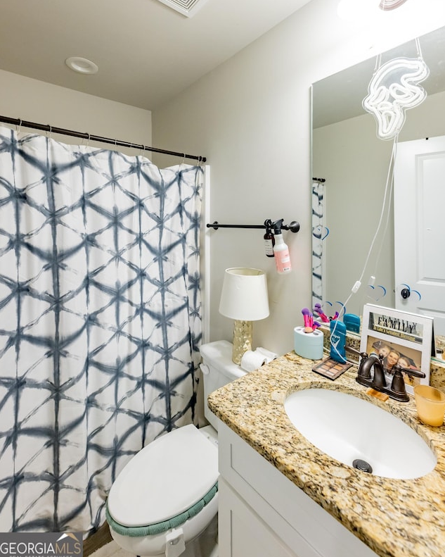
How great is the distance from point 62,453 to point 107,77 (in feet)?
7.21

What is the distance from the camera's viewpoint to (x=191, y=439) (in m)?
1.34

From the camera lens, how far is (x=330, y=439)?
2.77 ft

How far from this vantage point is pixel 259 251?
1.42m

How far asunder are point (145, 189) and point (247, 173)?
556 mm

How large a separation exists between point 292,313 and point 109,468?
4.25 ft

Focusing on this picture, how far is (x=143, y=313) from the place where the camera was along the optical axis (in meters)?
1.51

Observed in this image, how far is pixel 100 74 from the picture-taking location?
1.73 meters

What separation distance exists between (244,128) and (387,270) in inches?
39.8

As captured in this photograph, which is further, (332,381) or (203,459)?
(203,459)

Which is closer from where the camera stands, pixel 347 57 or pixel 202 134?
pixel 347 57

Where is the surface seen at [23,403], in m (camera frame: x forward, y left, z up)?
(1.24, 0.90, -0.56)

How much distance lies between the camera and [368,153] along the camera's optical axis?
101 centimetres

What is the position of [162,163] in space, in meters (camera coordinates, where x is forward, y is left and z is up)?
(2.26, 0.50, 0.95)

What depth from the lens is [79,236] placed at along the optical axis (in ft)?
4.25

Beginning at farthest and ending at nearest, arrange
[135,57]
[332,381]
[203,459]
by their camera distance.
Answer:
[135,57] > [203,459] > [332,381]

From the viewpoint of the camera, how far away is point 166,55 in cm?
152

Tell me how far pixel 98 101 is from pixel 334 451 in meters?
2.55

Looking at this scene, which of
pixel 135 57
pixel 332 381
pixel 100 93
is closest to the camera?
pixel 332 381

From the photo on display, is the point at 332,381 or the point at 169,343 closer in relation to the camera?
the point at 332,381

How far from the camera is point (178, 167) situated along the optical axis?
1581 millimetres

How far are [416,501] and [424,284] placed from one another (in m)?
0.64

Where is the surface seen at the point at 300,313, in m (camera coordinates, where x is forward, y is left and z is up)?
(1.25, -0.36, -0.16)
